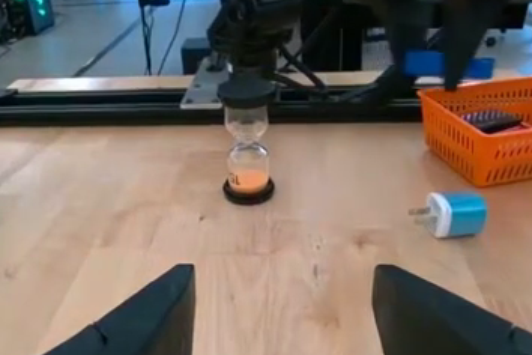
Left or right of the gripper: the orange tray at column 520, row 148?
From what I can see, right.
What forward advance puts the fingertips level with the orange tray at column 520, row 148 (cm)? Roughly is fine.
29 cm from the fingertips.
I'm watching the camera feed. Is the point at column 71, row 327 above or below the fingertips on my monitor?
The point at column 71, row 327 appears below the fingertips in the image.
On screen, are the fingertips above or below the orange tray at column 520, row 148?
The fingertips appear below the orange tray at column 520, row 148 in the shot.
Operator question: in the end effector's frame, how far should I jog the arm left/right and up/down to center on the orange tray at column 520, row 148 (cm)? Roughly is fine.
It's 22 cm to the right and 4 cm down in the gripper's frame.
